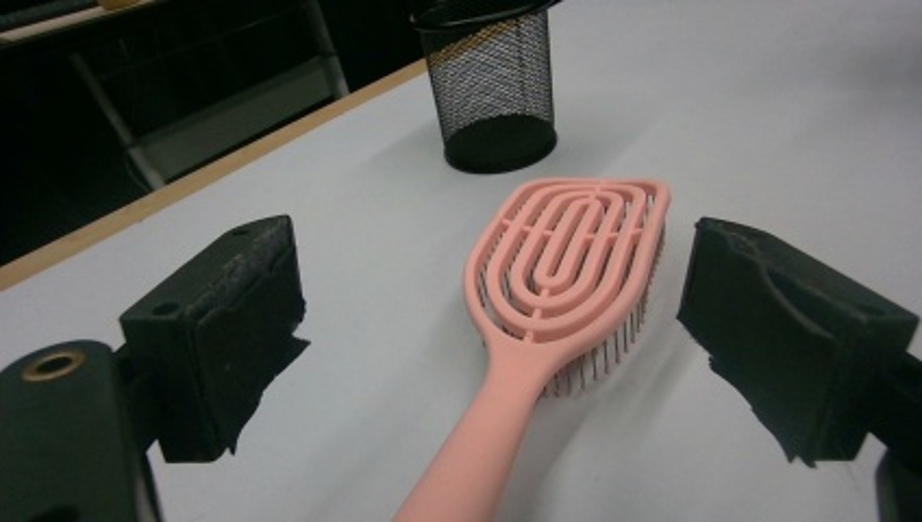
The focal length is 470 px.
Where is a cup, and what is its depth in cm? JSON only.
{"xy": [492, 92], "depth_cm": 29.6}
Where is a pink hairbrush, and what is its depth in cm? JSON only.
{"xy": [564, 270], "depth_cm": 18.7}
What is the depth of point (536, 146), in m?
0.33
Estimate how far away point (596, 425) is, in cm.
16.9
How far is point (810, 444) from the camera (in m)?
0.07
